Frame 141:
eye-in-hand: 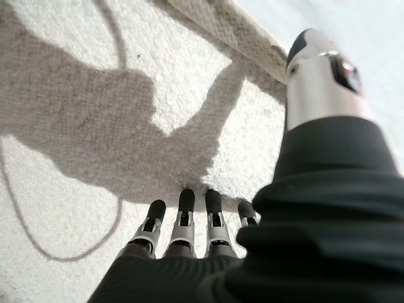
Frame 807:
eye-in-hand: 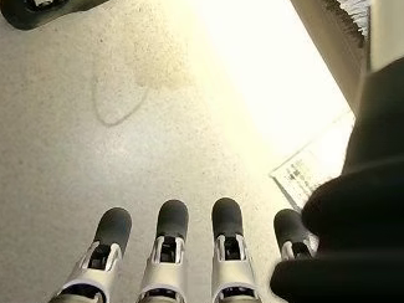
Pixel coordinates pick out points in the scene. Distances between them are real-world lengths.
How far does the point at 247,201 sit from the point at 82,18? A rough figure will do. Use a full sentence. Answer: A string stretched from the point at 82,18 to the point at 247,201 would measure 15 in.
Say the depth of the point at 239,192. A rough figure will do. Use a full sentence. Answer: From the viewpoint of this photo, the point at 239,192 is 24 in away.
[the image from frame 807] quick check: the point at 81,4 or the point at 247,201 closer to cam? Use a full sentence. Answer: Between the point at 81,4 and the point at 247,201, the one closer to the camera is the point at 81,4.
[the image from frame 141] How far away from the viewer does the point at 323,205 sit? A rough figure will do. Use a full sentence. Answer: From the look of it, the point at 323,205 is 2 in from the camera.
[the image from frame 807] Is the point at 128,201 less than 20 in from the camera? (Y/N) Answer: N
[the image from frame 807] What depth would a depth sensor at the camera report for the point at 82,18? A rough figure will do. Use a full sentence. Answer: Looking through the camera, the point at 82,18 is about 21 in away.
